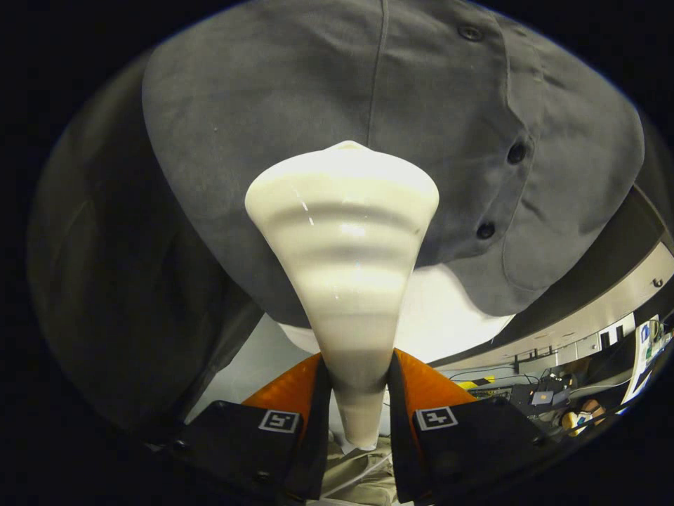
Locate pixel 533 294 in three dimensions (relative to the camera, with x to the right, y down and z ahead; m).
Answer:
(0.241, 0.057, 0.203)

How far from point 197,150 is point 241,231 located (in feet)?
0.262

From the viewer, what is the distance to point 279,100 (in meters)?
0.102

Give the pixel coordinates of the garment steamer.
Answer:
(345,238)

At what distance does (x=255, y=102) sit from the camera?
3.96 inches

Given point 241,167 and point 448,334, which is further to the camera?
point 448,334

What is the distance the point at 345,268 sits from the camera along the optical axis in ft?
0.373

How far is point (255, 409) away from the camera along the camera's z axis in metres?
0.064

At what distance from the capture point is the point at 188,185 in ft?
0.445

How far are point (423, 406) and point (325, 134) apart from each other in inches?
6.53

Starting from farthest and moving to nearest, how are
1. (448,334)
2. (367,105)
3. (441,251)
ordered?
(448,334), (441,251), (367,105)

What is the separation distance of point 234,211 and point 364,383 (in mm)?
155

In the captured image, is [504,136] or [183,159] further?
[183,159]

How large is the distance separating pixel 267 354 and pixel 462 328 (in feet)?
3.549

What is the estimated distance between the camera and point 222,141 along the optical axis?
0.117 m

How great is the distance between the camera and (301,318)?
264 mm

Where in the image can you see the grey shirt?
(296, 91)

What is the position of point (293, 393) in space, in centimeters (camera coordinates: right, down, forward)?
(-2.2, 7.4, 8.6)

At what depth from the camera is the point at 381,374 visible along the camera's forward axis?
0.112 m
